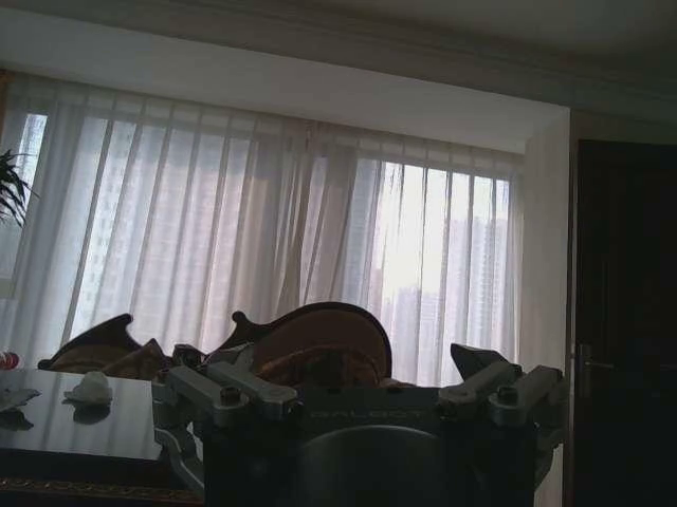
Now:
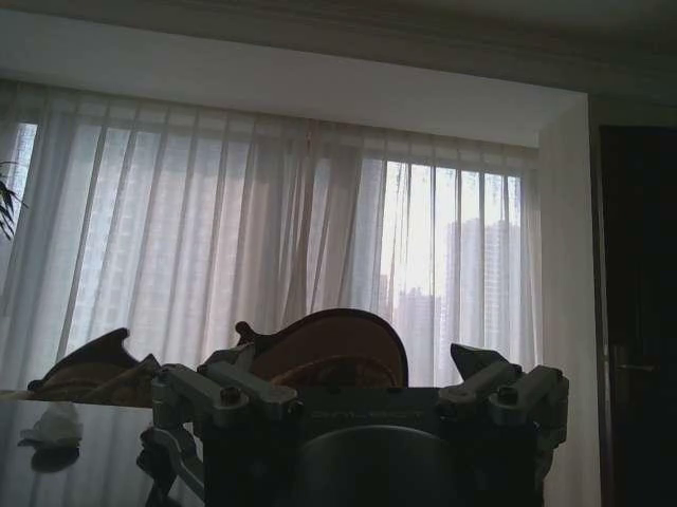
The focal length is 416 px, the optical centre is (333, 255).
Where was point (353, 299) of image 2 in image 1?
[345, 291]
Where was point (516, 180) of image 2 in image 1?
[504, 183]
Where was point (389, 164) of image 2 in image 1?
[384, 164]
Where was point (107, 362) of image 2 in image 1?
[112, 345]
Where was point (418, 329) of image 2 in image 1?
[404, 321]
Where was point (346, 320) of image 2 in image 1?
[336, 313]
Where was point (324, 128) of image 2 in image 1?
[322, 127]
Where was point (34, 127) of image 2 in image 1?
[44, 118]
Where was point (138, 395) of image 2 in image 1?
[141, 375]
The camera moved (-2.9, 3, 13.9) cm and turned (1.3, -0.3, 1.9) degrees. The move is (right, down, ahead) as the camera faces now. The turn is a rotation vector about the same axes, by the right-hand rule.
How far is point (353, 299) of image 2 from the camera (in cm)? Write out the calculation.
In image 1: (345, 291)
Lens distortion: small
Without the rotation = (345, 291) rotated by (-1.3, 0.3, -1.9) degrees = (349, 300)
Shift in x = 349 - 353 = -4 px, too small to triangulate
Depth by eye ~ 271.2 cm
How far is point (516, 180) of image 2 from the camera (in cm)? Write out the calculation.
In image 1: (504, 183)
Lens distortion: small
Without the rotation = (504, 183) rotated by (-1.3, 0.3, -1.9) degrees = (504, 187)
Shift in x = 504 - 516 = -12 px
Pixels from centre = 504 - 333 = 171 px
Depth = (focal length * move right - pixels from centre * move ahead) / shift = (416 * (-2.9) - 171 * 13.9) / (-12) = (-1206.4 - 2376.9) / (-12) = -3583.3 / (-12) = 298.6 cm
